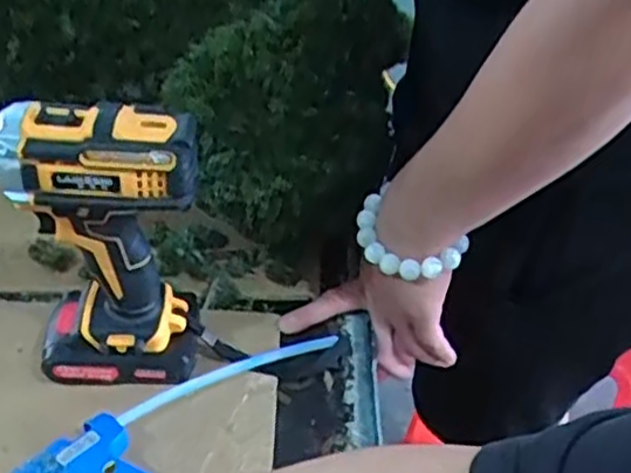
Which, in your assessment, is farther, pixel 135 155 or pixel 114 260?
pixel 114 260

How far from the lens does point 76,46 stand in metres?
0.721

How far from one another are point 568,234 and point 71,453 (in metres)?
0.364

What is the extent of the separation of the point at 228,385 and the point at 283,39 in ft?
0.910

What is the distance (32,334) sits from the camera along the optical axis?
62.4cm

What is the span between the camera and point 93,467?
50.8 cm

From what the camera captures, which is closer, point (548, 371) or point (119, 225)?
point (119, 225)

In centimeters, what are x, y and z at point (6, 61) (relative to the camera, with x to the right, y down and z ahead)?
(-27.0, -15.3, 70.1)

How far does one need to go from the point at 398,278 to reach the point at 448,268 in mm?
38

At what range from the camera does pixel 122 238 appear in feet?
1.743

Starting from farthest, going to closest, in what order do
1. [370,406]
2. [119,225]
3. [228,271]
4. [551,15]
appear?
[228,271], [370,406], [119,225], [551,15]

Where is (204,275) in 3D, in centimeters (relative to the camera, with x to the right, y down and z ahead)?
(-9.6, 3.4, 68.9)

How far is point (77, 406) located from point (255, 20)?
33.6 centimetres

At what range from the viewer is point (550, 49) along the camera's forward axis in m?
0.451

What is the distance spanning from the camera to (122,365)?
576mm

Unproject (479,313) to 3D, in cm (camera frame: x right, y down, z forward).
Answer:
(13.8, 6.4, 67.1)

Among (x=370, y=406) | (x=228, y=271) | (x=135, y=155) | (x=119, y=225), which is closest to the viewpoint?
(x=135, y=155)

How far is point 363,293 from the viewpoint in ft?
2.115

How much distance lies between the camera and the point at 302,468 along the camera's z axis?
347 millimetres

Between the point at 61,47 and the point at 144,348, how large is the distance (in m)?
0.306

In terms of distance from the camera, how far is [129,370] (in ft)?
1.897

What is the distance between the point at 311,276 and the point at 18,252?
26.1 centimetres

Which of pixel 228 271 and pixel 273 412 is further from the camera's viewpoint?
pixel 228 271
